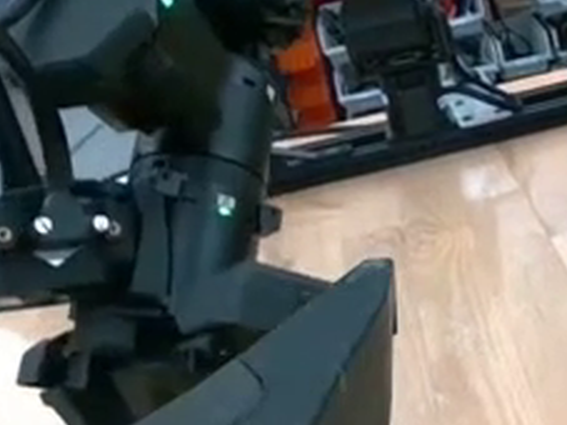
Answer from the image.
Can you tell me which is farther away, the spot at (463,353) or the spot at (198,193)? Farther: the spot at (463,353)
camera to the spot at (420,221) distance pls Approximately 605 mm.
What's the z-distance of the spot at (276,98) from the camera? Maybe 353 mm.
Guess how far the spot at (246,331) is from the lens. It's about 259 mm away.
